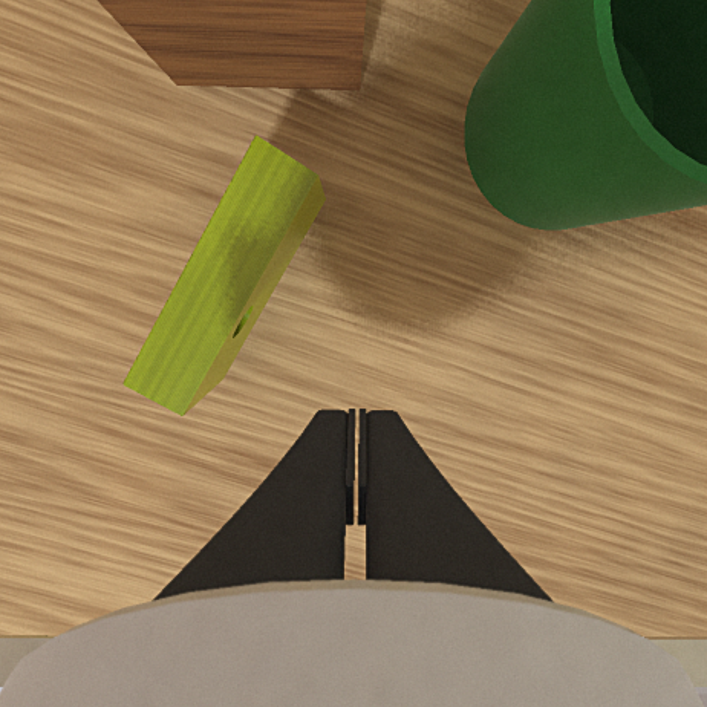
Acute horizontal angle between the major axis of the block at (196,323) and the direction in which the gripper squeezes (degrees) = 60
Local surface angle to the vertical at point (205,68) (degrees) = 0
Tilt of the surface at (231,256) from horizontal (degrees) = 0
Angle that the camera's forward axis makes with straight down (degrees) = 11
